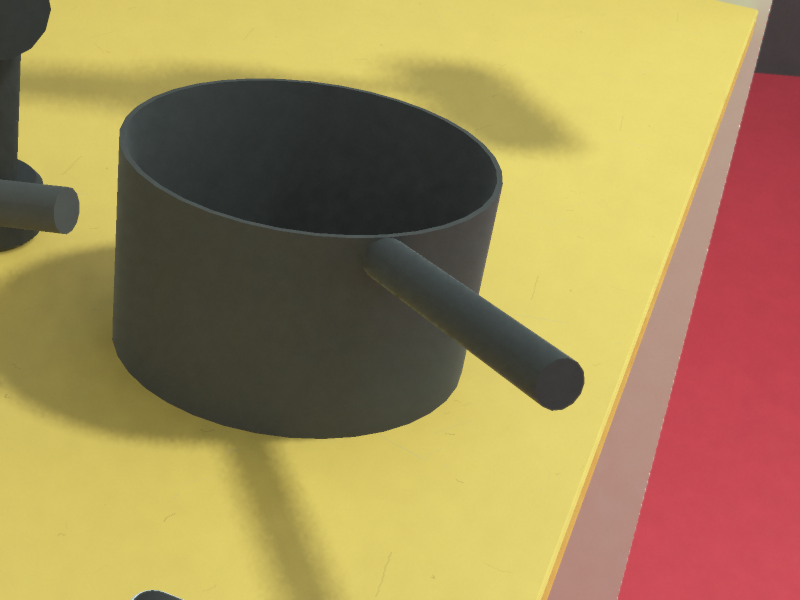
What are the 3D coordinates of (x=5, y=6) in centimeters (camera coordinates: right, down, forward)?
(-21.2, -15.8, 87.1)

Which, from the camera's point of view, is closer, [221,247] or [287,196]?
[221,247]

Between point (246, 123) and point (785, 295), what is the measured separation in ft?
7.42

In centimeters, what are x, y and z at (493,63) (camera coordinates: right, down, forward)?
(7.8, -19.7, 134.8)

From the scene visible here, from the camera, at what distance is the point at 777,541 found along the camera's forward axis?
2320 mm

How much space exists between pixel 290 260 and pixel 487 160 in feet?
0.52

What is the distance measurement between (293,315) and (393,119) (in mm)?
193

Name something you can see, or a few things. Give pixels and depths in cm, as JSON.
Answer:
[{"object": "pot", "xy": [303, 295], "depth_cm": 77.0}]

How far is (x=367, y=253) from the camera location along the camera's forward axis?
0.76 metres

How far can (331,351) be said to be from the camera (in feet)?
2.59

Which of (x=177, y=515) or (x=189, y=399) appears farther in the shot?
(x=189, y=399)

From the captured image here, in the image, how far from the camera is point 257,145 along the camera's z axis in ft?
3.08

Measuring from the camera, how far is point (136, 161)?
0.87 m

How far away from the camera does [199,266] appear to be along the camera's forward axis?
2.547 ft

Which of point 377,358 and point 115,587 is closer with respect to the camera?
point 115,587

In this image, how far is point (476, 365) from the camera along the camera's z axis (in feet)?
2.96

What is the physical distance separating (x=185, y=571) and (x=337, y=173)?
31.6 centimetres

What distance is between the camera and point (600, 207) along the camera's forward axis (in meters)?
1.12
